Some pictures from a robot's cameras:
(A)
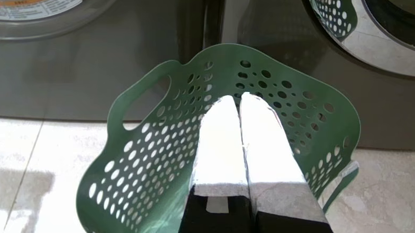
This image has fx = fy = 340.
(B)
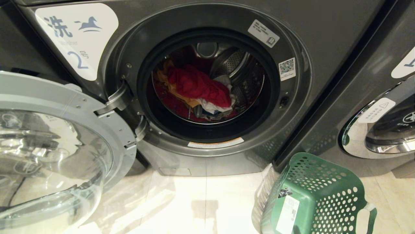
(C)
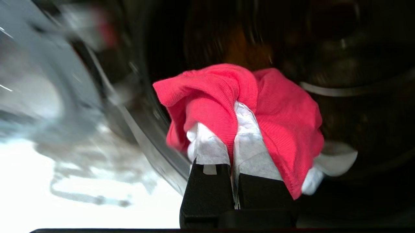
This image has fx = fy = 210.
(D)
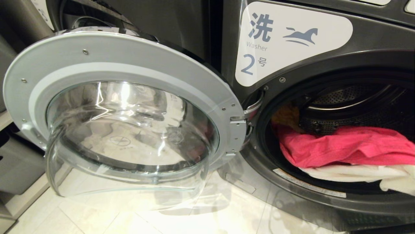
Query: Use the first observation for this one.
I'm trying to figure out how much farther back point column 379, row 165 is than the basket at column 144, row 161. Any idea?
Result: About 19.7cm.
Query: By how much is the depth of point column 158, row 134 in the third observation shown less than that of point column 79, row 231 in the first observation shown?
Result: 20.2cm.
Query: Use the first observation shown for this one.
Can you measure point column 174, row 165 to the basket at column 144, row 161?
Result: About 11.2cm.
